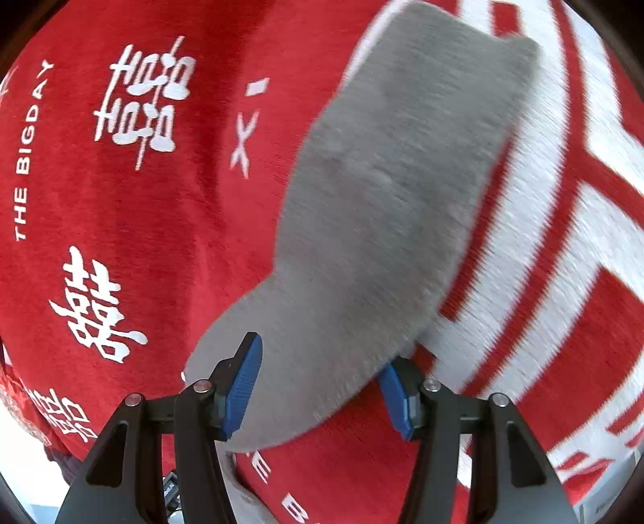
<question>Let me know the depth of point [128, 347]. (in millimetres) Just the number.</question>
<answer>349</answer>
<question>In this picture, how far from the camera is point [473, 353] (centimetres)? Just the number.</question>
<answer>9.6</answer>
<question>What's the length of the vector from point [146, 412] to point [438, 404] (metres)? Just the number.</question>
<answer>0.104</answer>
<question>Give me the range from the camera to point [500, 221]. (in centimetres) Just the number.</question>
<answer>8.5</answer>
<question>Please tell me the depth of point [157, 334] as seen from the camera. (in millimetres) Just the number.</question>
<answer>376</answer>
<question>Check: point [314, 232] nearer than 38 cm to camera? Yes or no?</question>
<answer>Yes.</answer>
